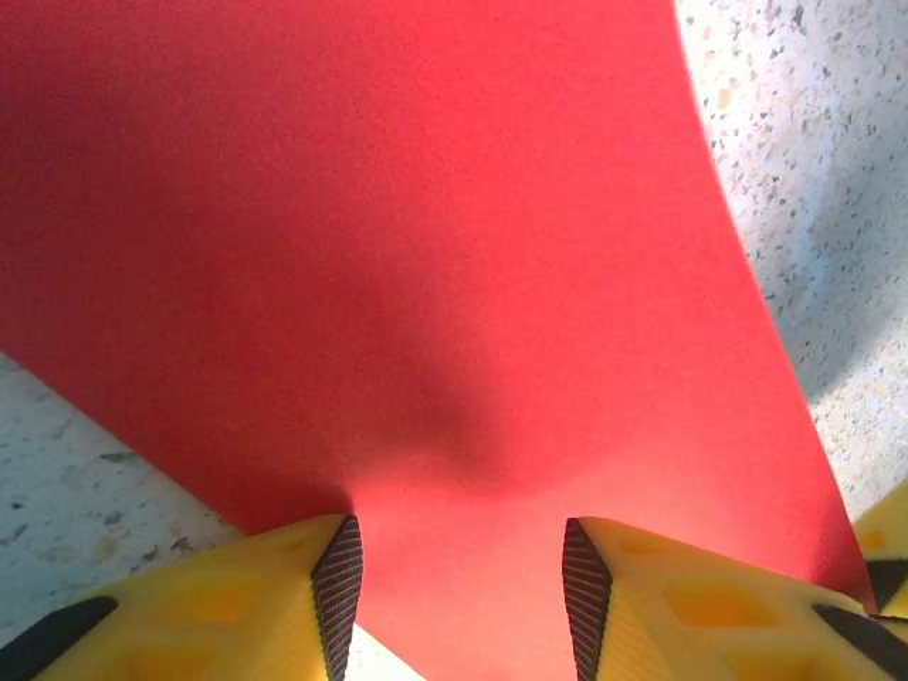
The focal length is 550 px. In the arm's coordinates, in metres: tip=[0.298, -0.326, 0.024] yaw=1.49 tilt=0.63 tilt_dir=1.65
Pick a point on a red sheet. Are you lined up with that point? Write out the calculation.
Red sheet: pixel (392, 258)
Spot straight below the gripper: (433, 515)
Offset right in the image ≈ -0.006 m
Offset up in the image ≈ 0.048 m
Image right, in the arm's axes = (cos(yaw), sin(yaw)) = (cos(1.49), sin(1.49)) = (0.081, 0.997)
Image up, in the arm's axes = (-sin(yaw), cos(yaw)) = (-0.997, 0.081)
Move = offset right × image right + offset up × image up = -0.006 × (0.081, 0.997) + 0.048 × (-0.997, 0.081) = (-0.048, -0.002) m
Goal = tip + move = (0.298, -0.326) + (-0.048, -0.002) = (0.250, -0.328) m
Distance to move = √((-0.048)² + (-0.002)²) = 0.048 m
Lined up (within 0.02 m)? 0.048 ≥ 0.02, so no
